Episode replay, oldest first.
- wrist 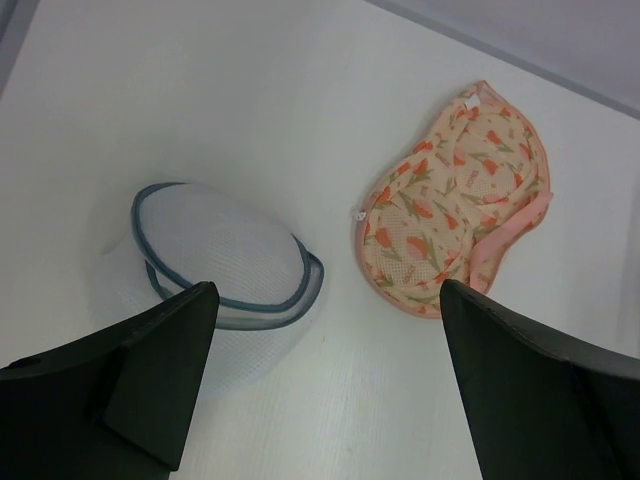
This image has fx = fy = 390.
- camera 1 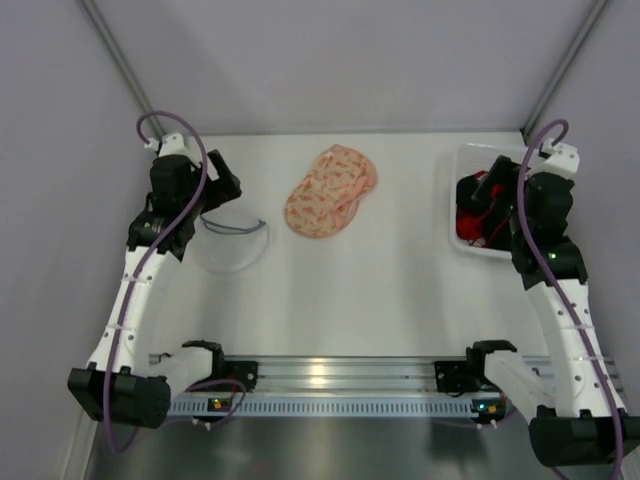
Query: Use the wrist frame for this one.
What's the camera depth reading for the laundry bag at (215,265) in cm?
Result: The laundry bag at (215,265) sits about 29.2 centimetres away.
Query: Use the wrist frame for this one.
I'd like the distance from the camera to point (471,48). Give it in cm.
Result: Close to 54.4 centimetres.
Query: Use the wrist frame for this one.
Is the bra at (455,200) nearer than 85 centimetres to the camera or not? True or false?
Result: true
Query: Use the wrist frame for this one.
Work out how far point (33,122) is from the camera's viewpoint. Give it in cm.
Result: 36.3 centimetres from the camera.
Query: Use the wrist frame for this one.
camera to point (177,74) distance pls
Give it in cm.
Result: That's 41.2 centimetres.
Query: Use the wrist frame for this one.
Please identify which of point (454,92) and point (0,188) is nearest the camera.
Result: The closer one is point (0,188).
